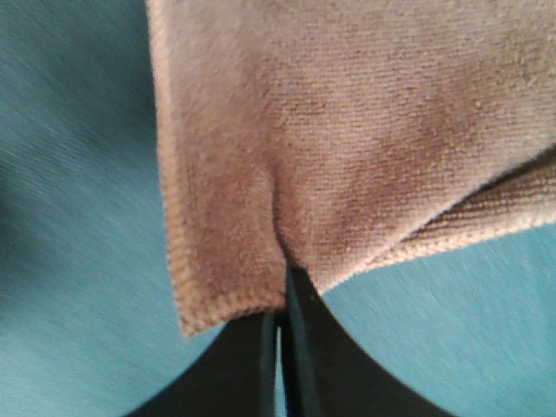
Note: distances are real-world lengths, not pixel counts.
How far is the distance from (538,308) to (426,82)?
0.460 ft

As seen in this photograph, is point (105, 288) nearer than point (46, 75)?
No

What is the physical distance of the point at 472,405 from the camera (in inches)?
9.81

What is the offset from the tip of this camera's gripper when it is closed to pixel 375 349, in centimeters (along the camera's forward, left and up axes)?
(10.2, -5.1, -5.1)

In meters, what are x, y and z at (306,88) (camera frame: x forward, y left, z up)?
(0.142, -0.010, 0.033)

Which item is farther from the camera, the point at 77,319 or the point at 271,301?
the point at 77,319

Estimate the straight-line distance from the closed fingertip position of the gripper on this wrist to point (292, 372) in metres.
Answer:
0.04

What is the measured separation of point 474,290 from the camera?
0.674 feet

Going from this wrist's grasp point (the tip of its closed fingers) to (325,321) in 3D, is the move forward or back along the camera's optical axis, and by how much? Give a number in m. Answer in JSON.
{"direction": "back", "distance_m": 0.032}

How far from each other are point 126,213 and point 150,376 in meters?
0.10

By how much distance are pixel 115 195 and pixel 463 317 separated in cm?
17.4

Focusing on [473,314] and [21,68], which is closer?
[21,68]

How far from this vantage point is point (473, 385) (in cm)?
24.0

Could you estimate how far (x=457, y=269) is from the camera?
198 millimetres

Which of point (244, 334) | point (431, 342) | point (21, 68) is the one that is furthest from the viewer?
point (431, 342)

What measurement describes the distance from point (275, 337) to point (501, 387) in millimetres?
211

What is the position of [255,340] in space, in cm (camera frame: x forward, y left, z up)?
(8.2, 0.4, -2.9)

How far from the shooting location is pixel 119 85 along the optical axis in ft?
0.50

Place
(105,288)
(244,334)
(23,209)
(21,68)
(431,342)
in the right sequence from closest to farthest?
1. (244,334)
2. (21,68)
3. (23,209)
4. (105,288)
5. (431,342)

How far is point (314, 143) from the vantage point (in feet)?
0.47

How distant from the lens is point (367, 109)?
0.14 m

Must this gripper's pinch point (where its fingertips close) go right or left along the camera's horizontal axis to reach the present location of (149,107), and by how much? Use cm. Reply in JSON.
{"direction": "left", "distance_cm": 4.6}

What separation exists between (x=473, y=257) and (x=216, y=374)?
158mm

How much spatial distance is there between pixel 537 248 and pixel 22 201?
8.63 inches

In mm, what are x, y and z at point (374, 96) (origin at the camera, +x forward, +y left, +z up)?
(144, -33, 31)

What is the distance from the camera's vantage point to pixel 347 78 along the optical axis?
143 mm

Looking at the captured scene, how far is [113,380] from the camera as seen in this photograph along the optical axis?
0.23 meters
